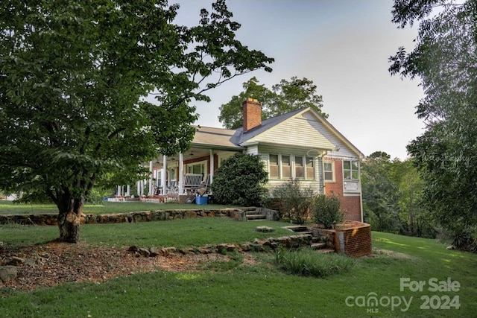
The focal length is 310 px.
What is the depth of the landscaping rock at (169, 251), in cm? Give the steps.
Edge pixels: (160, 250), (176, 248)
Physical size ≈ 36.4 cm
Size in pixels = sqrt((176 - 160)^2 + (250 - 248)^2) = 16 px
Depth = focal length * physical size / size in pixels = 310 * 36.4 / 16 = 705.2 cm
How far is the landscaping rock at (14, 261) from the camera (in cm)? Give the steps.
Edge pixels: (6, 261), (24, 262)
Physical size ≈ 31.3 cm
Size in pixels = sqrt((24 - 6)^2 + (262 - 261)^2) = 18 px
Depth = focal length * physical size / size in pixels = 310 * 31.3 / 18 = 539.1 cm
